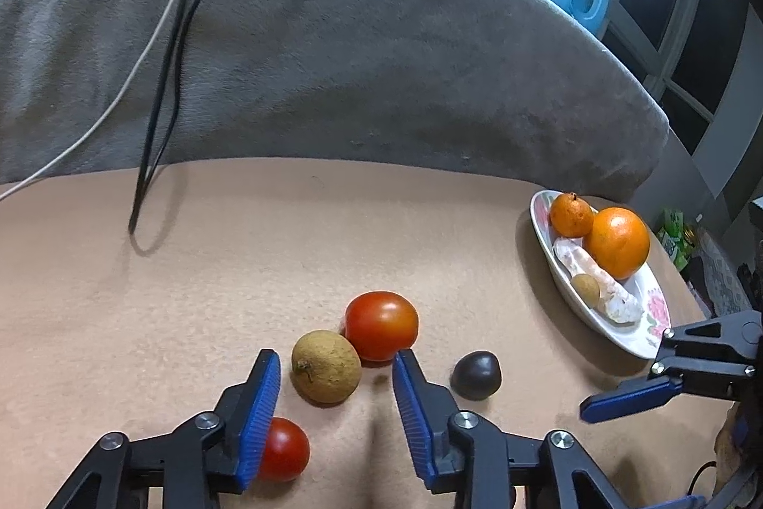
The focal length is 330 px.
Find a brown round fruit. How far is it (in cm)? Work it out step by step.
Location: (326, 365)
Edge pixels: (326, 330), (326, 404)
Size in the image = 404 − 330 = 74 px
Actual size ≈ 2.9 cm
Distance = focal length × actual size ÷ size in the image = 330 × 2.9 ÷ 74 = 12.9 cm
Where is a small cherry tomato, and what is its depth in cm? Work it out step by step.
Location: (380, 324)
Edge pixels: (344, 326), (418, 326)
Size in the image = 418 − 344 = 74 px
Actual size ≈ 3.2 cm
Distance = focal length × actual size ÷ size in the image = 330 × 3.2 ÷ 74 = 14.3 cm
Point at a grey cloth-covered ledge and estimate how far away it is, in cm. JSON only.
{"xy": [371, 41], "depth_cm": 17.2}
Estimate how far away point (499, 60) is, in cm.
19.2
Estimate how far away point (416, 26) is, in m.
0.166
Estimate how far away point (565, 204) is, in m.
0.218
